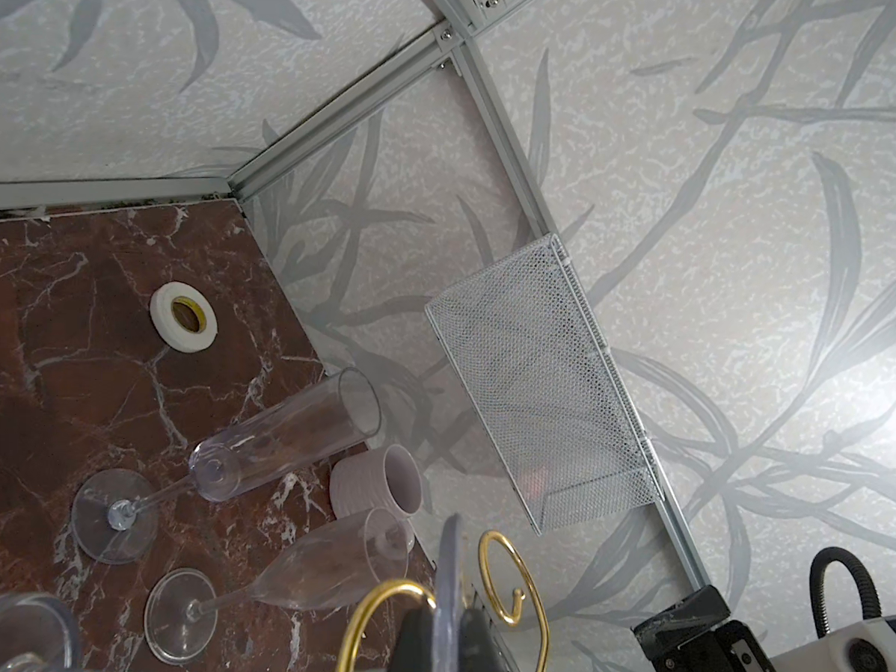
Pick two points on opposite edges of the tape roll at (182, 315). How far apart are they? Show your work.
Real size ≈ 6.4 cm
Edges: (159, 333), (207, 301)
Size in the image = √((207 − 159)² + (333 − 301)²) = 58 px
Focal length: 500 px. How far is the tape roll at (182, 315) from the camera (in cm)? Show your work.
Distance from the camera = focal length × real size ÷ size in the image = 500 × 6.4 ÷ 58 = 55.2 cm
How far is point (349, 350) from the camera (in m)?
0.818
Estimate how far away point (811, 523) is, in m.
0.730
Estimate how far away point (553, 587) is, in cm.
86.2
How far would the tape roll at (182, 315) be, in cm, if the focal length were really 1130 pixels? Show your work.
Distance from the camera = focal length × real size ÷ size in the image = 1130 × 6.4 ÷ 58 = 124.7 cm
